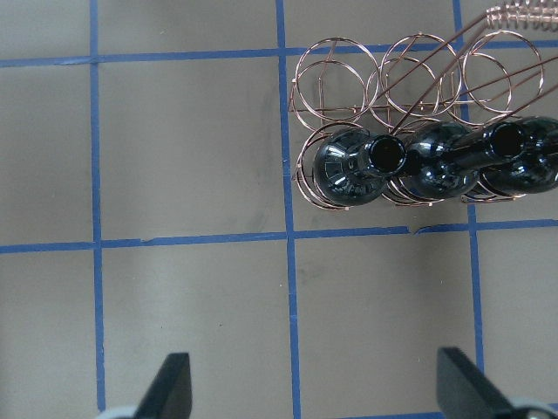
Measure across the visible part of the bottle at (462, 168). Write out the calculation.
Actual span ≈ 6.0 cm
Edges: (462, 125), (462, 193)
Span in pixels = 193 − 125 = 68 px
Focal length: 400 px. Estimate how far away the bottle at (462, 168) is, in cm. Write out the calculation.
Distance = focal length × actual span / span in pixels = 400 × 6.0 / 68 = 35.3 cm
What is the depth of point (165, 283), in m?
0.512
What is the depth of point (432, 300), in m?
0.519
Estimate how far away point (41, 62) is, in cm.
51.7
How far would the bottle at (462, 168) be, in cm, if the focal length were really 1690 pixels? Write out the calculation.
Distance = focal length × actual span / span in pixels = 1690 × 6.0 / 68 = 149.1 cm
